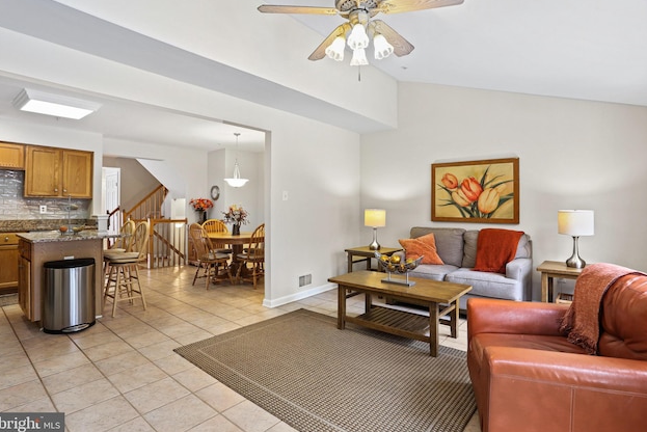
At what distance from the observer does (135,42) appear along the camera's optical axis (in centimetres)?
248

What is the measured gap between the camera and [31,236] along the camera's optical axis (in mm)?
3650

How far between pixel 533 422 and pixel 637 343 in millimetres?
612

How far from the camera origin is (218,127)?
5497 mm

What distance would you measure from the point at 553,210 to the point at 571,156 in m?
0.63

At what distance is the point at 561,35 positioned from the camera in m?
2.70

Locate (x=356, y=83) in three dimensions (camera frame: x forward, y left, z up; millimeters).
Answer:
(4342, -418, 1667)

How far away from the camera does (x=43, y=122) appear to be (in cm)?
496

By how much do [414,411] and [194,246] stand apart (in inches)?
166

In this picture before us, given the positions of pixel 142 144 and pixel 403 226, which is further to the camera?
pixel 142 144

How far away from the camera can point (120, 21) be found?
2261mm

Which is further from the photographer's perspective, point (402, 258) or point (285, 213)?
point (285, 213)

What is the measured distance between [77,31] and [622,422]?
12.0 feet

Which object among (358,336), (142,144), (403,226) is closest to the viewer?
(358,336)

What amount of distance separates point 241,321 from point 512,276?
2863mm

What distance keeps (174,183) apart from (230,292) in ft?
12.4

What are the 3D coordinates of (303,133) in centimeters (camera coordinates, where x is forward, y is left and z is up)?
(464, 27, 111)

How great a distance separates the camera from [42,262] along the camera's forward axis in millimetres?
3407

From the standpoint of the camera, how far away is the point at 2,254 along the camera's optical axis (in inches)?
187

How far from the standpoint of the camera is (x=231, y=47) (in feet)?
9.50

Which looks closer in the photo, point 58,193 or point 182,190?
point 58,193

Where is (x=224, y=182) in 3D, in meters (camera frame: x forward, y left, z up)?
(7.31, 2.08, 0.72)

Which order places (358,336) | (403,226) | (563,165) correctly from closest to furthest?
1. (358,336)
2. (563,165)
3. (403,226)
